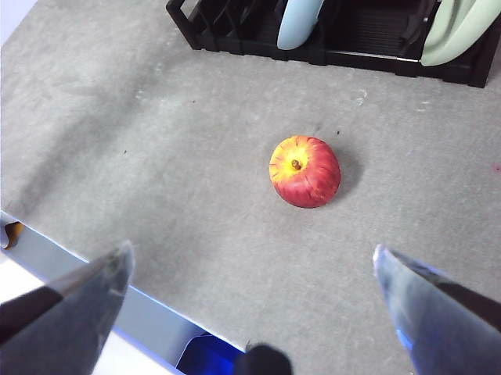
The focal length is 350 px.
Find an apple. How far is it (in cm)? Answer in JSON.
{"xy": [305, 173], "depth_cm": 33.0}
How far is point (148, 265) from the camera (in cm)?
42.1
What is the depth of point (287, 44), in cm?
41.3
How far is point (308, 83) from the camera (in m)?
0.45
